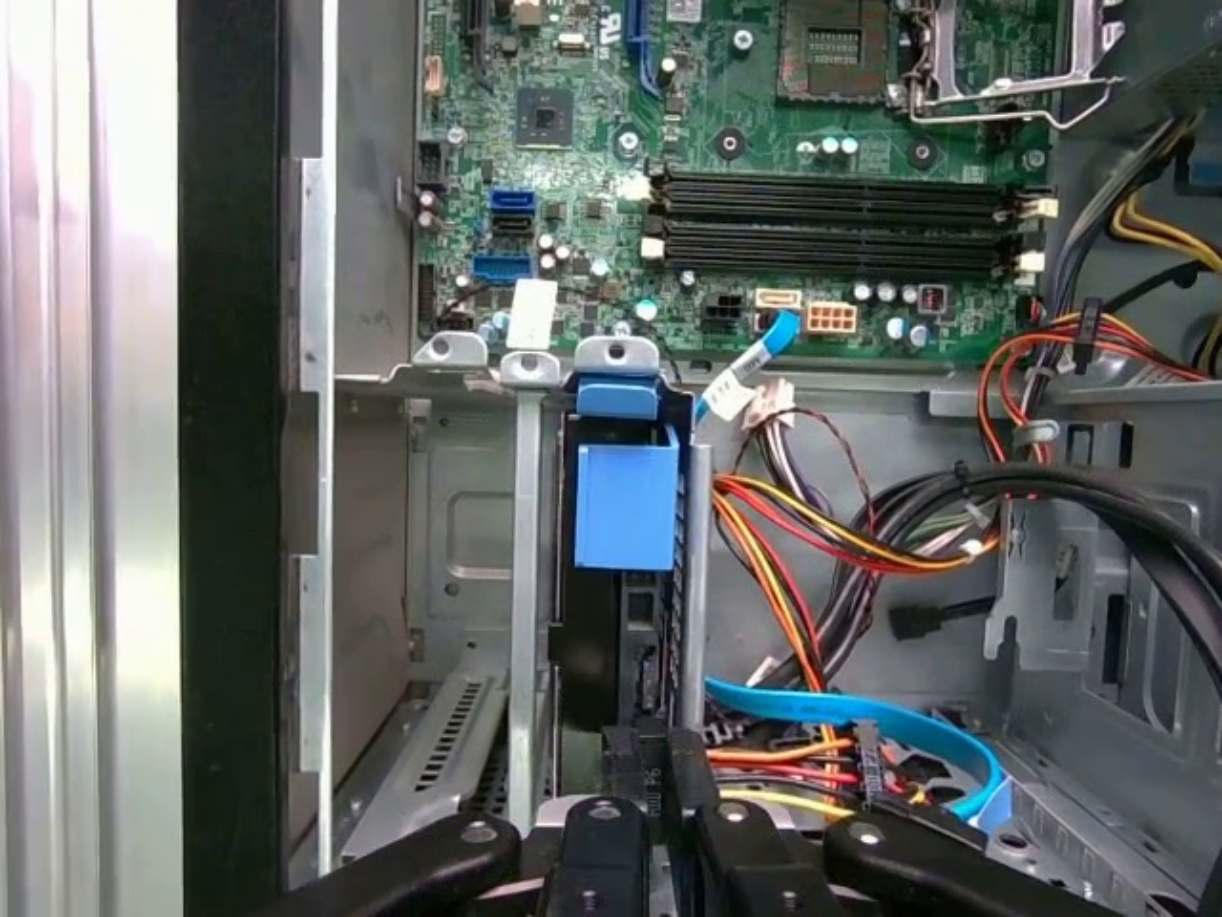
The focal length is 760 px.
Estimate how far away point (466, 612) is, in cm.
31.5
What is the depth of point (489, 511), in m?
0.312
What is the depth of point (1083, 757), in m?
0.264
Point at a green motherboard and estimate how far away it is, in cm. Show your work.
Position in the image: (715, 132)
Endpoints: (417, 167), (1041, 185)
Apparent size = sqrt((1041 - 417)**2 + (185 - 167)**2) = 624 px
Actual size ~ 23.9 cm
Distance = focal length * actual size / apparent size = 760 * 23.9 / 624 = 29.1 cm
